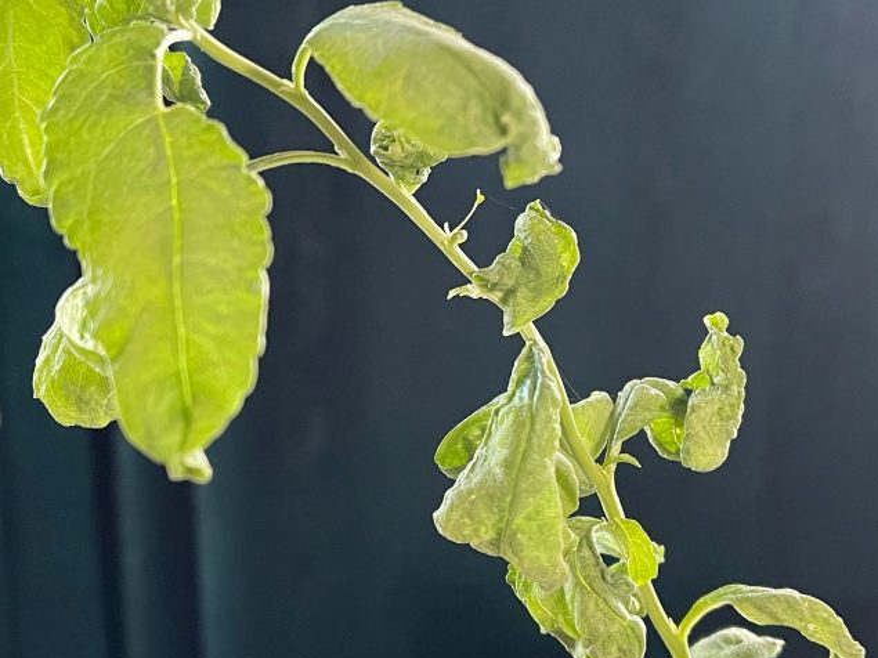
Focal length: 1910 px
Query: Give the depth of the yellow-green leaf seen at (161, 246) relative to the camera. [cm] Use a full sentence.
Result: From where the picture was taken, the yellow-green leaf seen at (161, 246) is about 32.8 cm away.
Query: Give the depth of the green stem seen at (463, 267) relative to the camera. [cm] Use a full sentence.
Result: From where the picture was taken, the green stem seen at (463, 267) is about 38.5 cm away.
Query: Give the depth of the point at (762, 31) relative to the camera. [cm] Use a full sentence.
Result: From where the picture was taken, the point at (762, 31) is about 55.9 cm away.
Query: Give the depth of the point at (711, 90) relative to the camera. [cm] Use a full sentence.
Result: From where the picture was taken, the point at (711, 90) is about 56.5 cm away.
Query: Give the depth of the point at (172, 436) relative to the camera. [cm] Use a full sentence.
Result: From where the picture was taken, the point at (172, 436) is about 31.6 cm away.
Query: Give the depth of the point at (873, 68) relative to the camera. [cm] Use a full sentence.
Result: From where the picture was taken, the point at (873, 68) is about 56.3 cm away.
